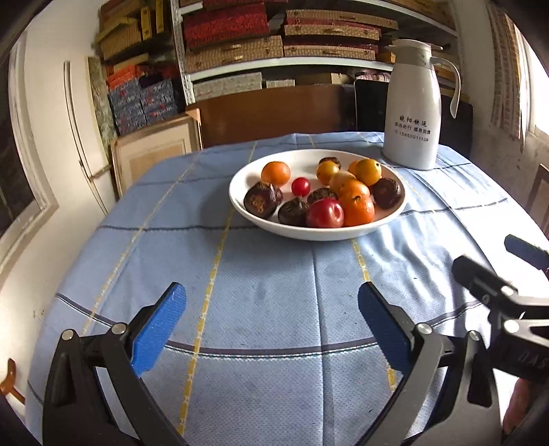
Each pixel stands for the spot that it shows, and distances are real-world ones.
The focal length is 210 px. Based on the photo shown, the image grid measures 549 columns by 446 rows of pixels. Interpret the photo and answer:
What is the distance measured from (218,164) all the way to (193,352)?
1.361 feet

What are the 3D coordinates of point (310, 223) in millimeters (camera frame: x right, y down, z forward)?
(39, -3, 209)

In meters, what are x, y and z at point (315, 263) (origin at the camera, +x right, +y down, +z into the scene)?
(0.046, 0.040, 0.214)

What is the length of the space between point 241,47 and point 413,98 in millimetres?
953

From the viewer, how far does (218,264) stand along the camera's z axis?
0.752ft

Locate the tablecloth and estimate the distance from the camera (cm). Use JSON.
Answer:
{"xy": [275, 292], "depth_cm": 19.3}

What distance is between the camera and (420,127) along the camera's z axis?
0.318 metres

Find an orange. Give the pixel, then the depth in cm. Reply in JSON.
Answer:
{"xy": [357, 208], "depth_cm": 21.1}

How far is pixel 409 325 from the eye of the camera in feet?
0.214

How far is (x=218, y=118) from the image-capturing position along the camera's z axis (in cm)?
103.4

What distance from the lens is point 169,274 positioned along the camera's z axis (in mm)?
223

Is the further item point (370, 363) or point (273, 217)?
point (273, 217)

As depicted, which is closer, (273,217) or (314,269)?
(314,269)

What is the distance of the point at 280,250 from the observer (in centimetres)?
23.6

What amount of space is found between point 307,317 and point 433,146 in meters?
0.441

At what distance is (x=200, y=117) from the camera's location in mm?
1023

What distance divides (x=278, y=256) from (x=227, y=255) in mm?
59

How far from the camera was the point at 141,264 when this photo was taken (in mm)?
238

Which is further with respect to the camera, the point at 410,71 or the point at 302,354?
the point at 410,71
